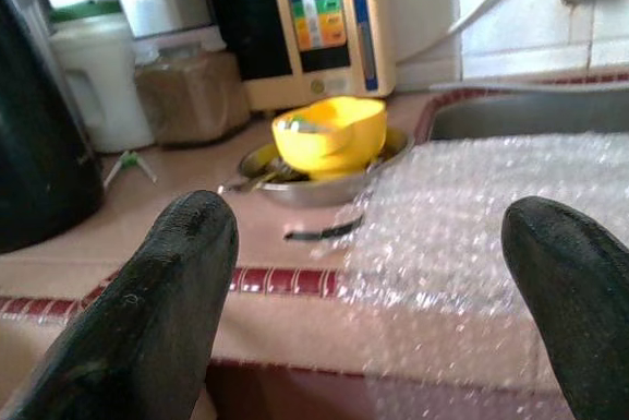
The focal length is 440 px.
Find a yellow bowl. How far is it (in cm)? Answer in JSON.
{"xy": [337, 153], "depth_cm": 38.3}
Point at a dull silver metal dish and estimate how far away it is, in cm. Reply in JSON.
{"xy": [305, 192], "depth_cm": 36.4}
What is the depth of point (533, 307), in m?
0.09
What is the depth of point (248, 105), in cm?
66.1
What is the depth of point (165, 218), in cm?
8.6
